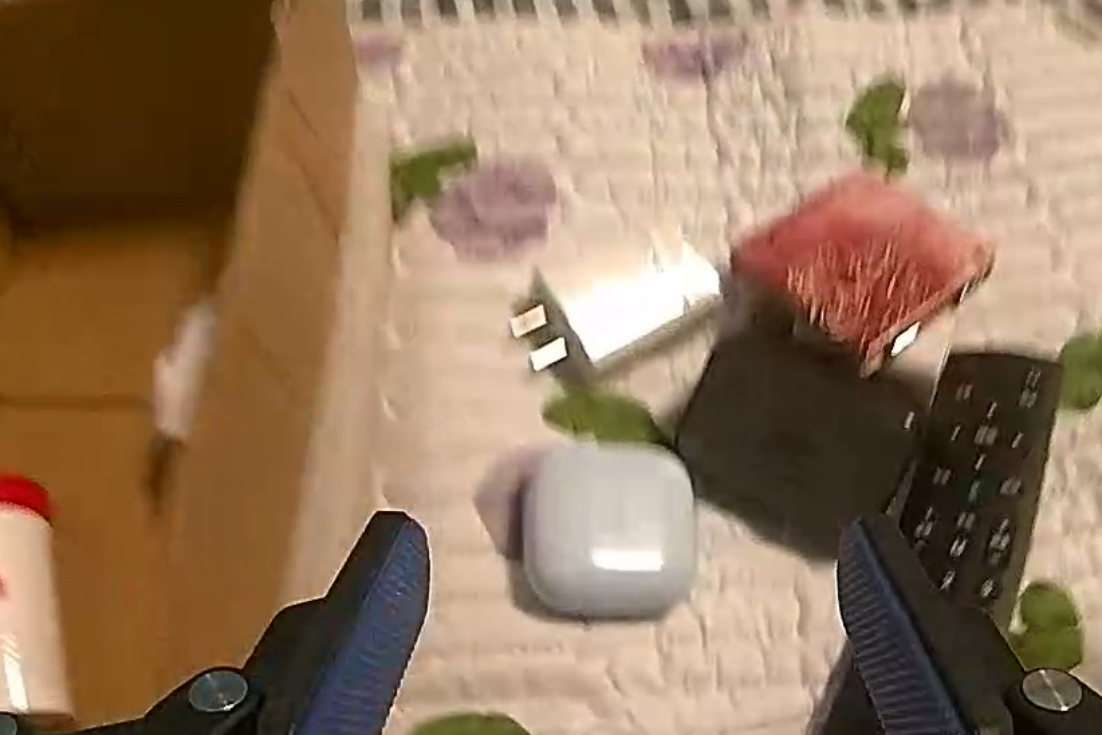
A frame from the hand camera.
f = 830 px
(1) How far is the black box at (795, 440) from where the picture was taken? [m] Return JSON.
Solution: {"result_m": 0.229}
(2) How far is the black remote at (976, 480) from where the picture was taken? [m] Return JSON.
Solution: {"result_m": 0.230}
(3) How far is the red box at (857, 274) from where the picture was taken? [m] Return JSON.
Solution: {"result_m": 0.259}
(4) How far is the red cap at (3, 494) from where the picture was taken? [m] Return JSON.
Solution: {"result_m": 0.194}
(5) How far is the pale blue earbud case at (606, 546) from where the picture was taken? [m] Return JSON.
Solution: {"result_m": 0.214}
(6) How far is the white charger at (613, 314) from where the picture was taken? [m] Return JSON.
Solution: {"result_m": 0.260}
